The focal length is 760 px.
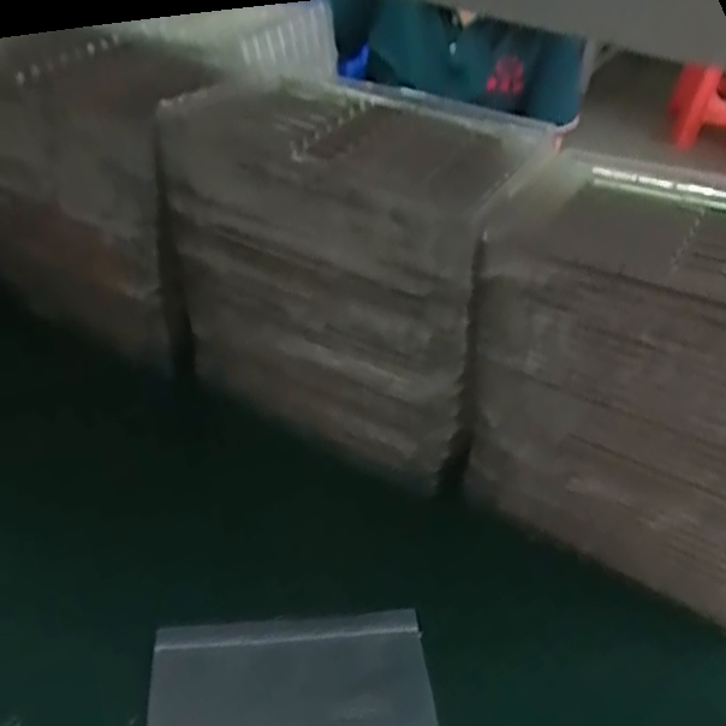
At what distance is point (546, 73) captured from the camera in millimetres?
1125

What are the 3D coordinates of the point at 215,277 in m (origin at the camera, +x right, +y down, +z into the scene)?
(-0.122, -0.071, 0.629)

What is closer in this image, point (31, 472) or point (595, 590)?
point (595, 590)

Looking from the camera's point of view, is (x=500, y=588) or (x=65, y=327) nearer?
(x=500, y=588)

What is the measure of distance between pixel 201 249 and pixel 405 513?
30.3 centimetres

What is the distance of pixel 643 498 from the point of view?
1.850ft

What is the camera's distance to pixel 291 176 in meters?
0.541

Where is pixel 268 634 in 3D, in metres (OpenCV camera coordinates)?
(-0.071, 0.203, 0.571)

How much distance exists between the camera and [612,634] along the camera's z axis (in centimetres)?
59.9

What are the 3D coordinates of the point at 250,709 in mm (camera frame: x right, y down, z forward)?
(-79, 243, 533)

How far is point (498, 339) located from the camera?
0.545 metres

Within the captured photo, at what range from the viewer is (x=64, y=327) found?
0.761 meters

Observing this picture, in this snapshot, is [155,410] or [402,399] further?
[155,410]

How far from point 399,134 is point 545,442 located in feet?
0.871

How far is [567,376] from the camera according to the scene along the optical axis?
53.8 centimetres

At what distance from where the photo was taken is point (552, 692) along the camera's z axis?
60.7 centimetres

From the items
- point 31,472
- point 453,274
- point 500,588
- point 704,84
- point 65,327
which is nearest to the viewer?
point 453,274

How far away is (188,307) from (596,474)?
1.219ft

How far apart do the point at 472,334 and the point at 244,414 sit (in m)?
0.299

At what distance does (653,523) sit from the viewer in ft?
1.870

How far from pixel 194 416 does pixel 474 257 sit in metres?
0.412

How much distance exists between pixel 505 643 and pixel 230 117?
49.5 centimetres

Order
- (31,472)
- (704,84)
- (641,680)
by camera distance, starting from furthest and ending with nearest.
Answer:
(704,84) → (31,472) → (641,680)
